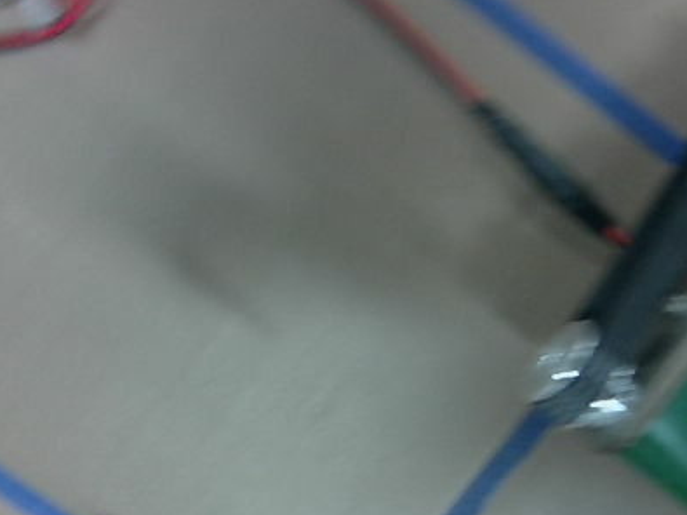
sensor-to-surface at column 540, row 63 distance: 11.0 in
estimated depth of the surface at column 192, row 21: 11.0 in
the surface at column 399, row 105 depth from viewpoint: 11.0 in
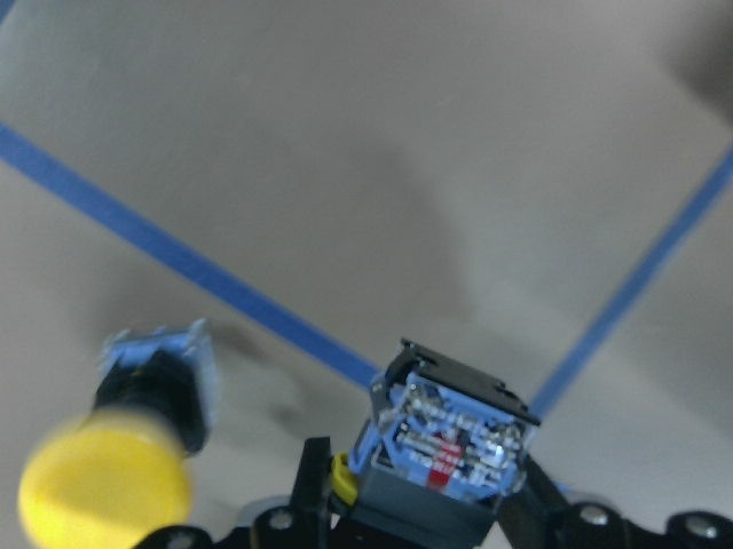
sensor-to-surface at column 479, row 219 distance: 7.6 in
estimated depth of the surface at column 211, row 526: 8.0 in
the surface at column 245, row 130 depth from viewpoint: 6.9 in
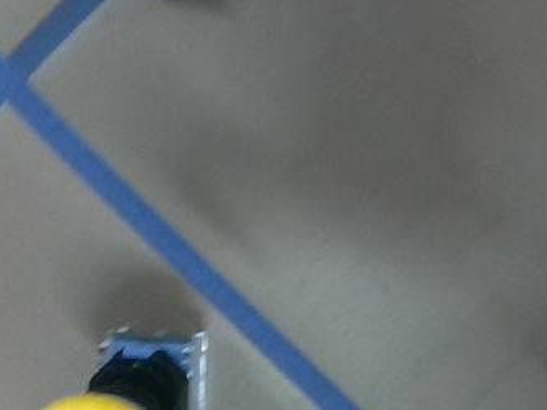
sensor-to-surface at column 95, row 400 distance: 7.9 in
estimated depth of the surface at column 518, row 338: 10.1 in
the surface at column 171, row 248 depth from viewpoint: 10.5 in
